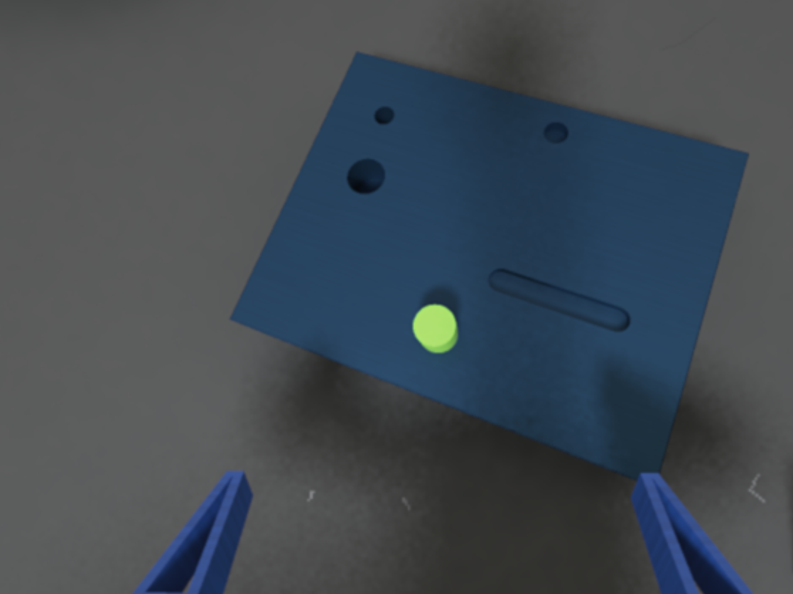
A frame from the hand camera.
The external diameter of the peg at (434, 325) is 0.01 meters.
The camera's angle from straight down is 17°.
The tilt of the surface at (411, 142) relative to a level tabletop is 0°.
